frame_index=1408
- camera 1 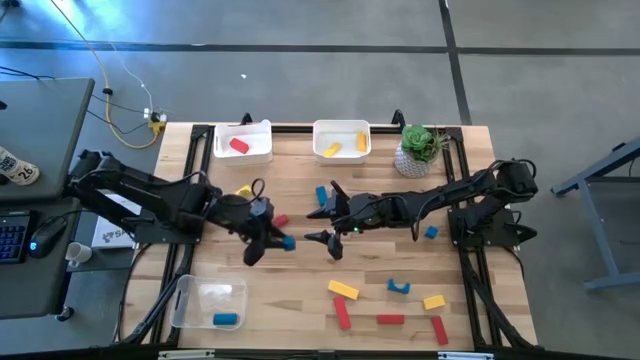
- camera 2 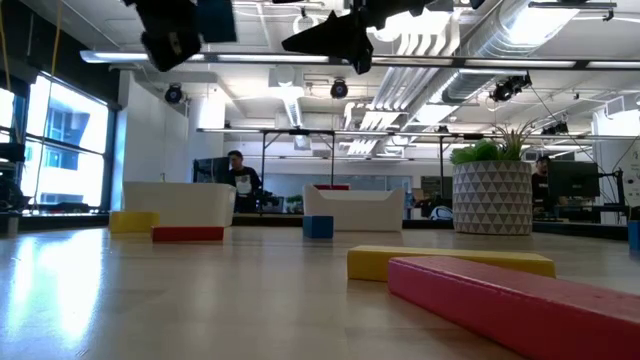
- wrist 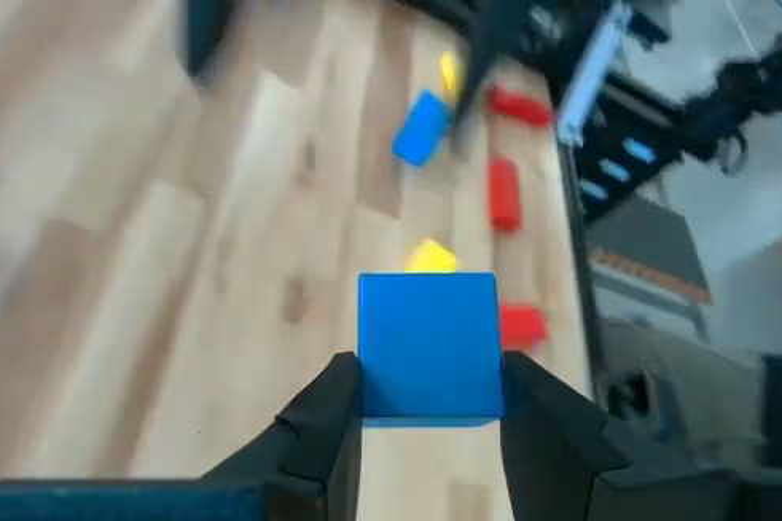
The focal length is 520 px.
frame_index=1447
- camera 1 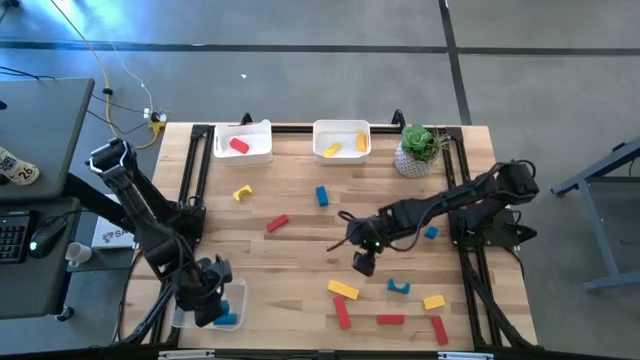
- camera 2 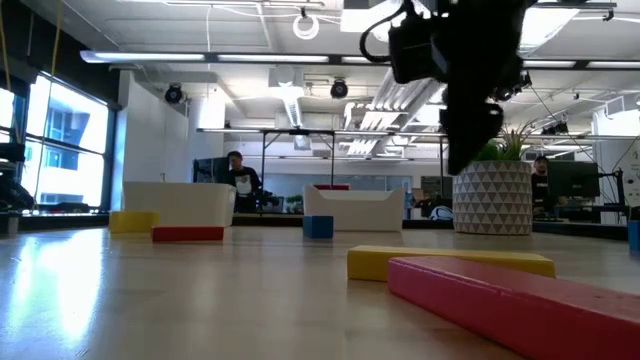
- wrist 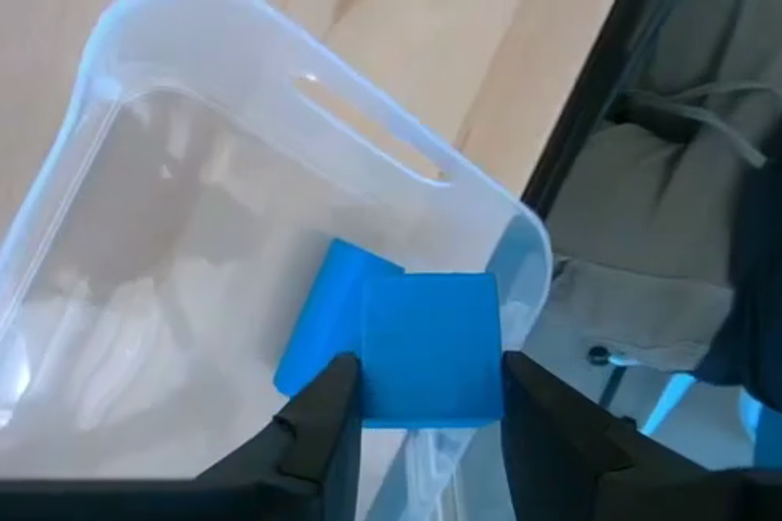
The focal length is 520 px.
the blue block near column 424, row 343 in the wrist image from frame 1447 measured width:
2.8 centimeters
